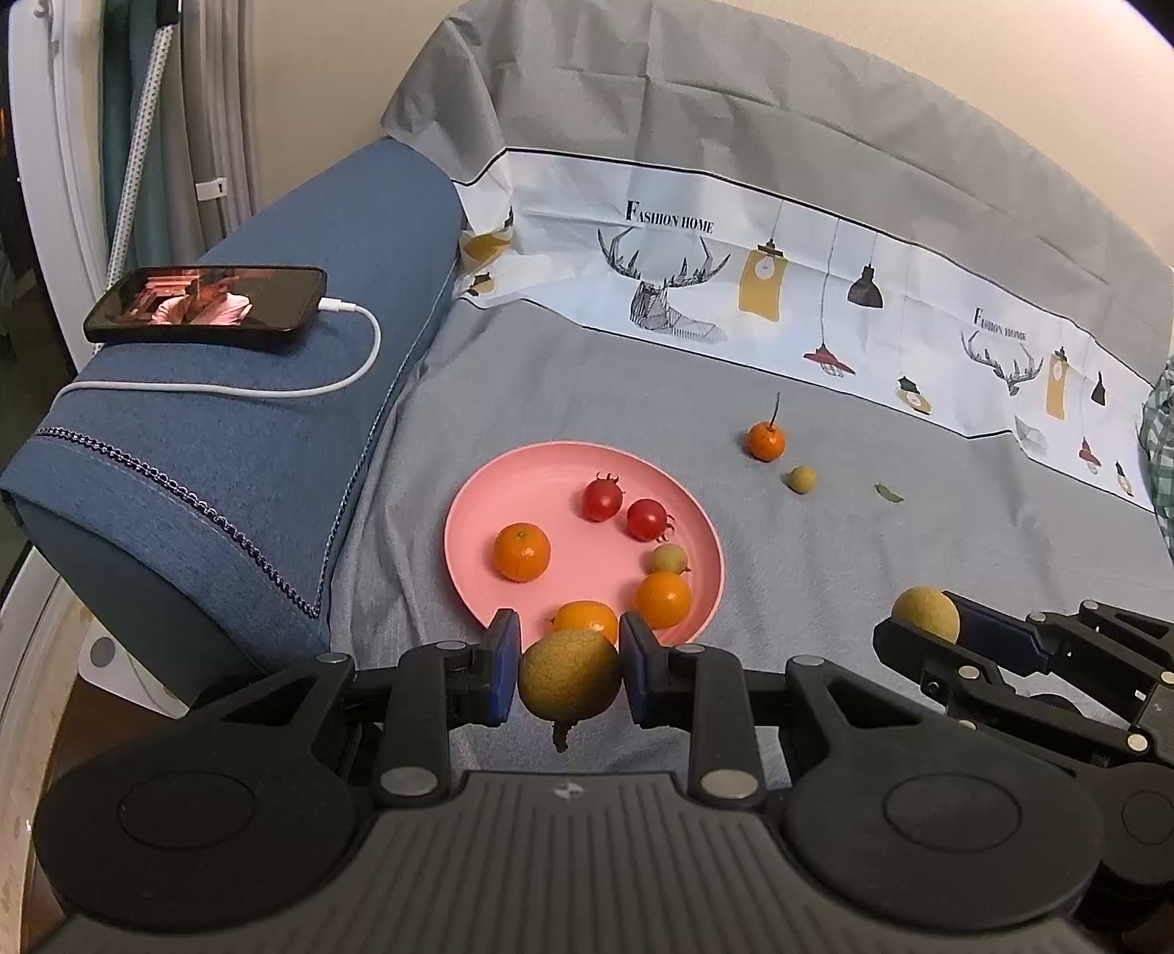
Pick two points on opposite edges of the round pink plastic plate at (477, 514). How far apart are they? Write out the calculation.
True size ~ 20.4 cm
Edge pixels: (444, 543), (720, 542)
Apparent size = sqrt((720 - 444)**2 + (543 - 542)**2) = 276 px
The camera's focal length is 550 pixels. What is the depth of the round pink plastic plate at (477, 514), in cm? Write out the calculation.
Distance from the camera = focal length * true size / apparent size = 550 * 20.4 / 276 = 40.7 cm
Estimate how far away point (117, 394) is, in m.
0.21
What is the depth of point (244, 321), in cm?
26.3
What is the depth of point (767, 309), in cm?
70.9
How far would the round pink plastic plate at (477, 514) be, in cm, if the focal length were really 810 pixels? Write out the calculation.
Distance from the camera = focal length * true size / apparent size = 810 * 20.4 / 276 = 59.9 cm
